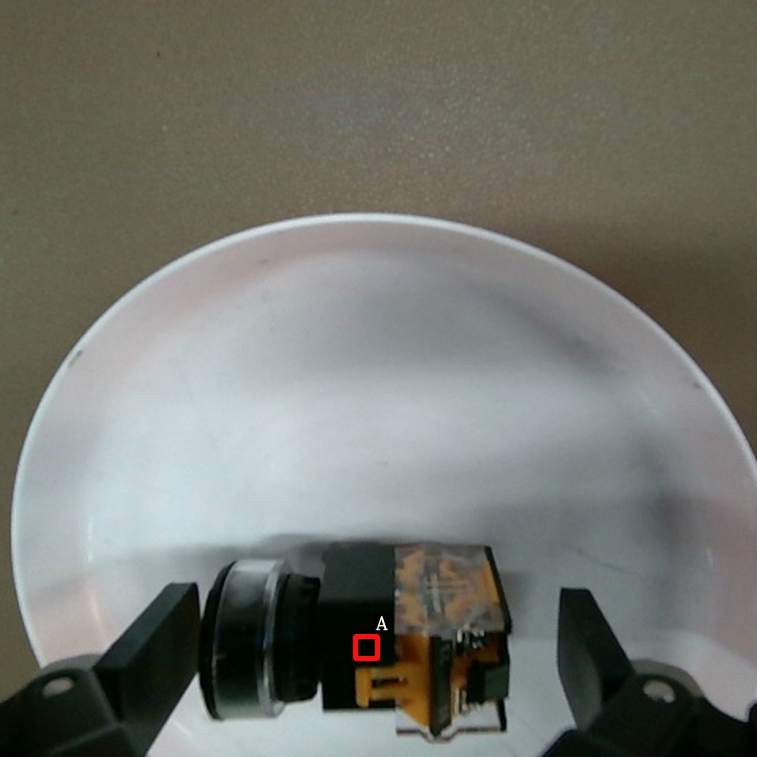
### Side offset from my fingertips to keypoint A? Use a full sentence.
The arm's lateral step to align the jaws with keypoint A is 2 millimeters left.

